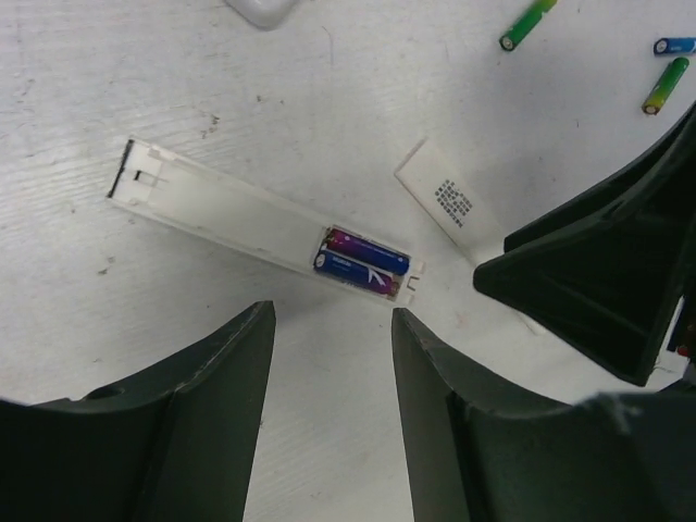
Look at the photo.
Distance of pixel <271, 446> from the lens?
a: 23 centimetres
b: 7 centimetres
c: 15 centimetres
d: 10 centimetres
=> a
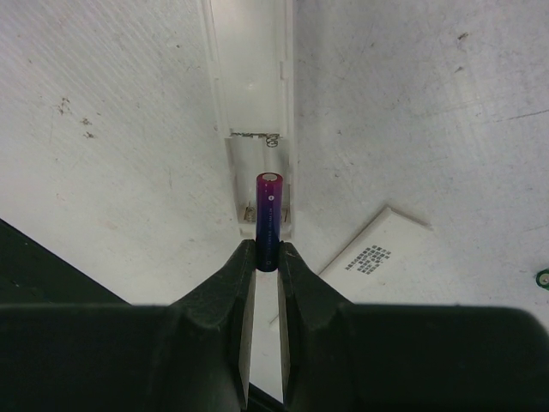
Distance of pixel <516, 17> from the lens?
a: 11 centimetres
b: 18 centimetres
c: 4 centimetres
d: 7 centimetres
=> a
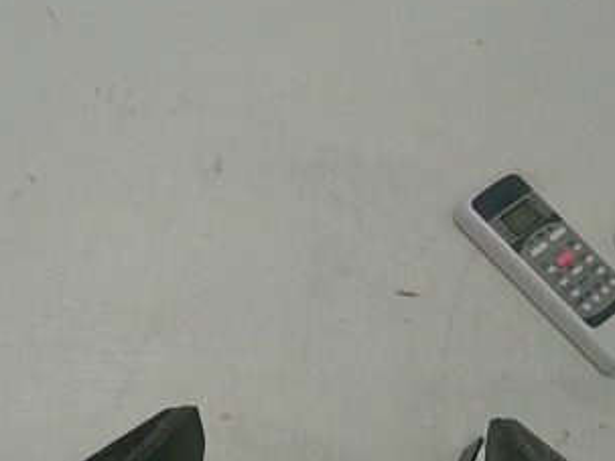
Distance of pixel <402, 354> from the lens?
a: 69 centimetres
b: 41 centimetres
c: 197 centimetres
d: 117 centimetres
=> b
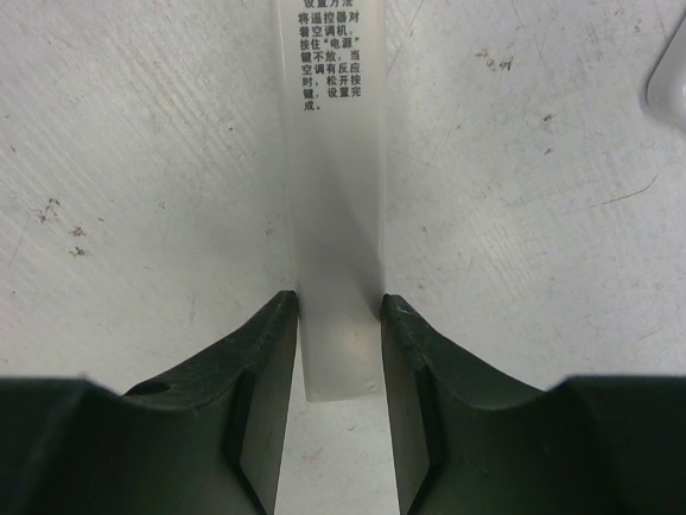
Distance of pixel <135, 113> from the lens?
a: 2 centimetres
b: 4 centimetres
c: 14 centimetres
d: 7 centimetres
=> c
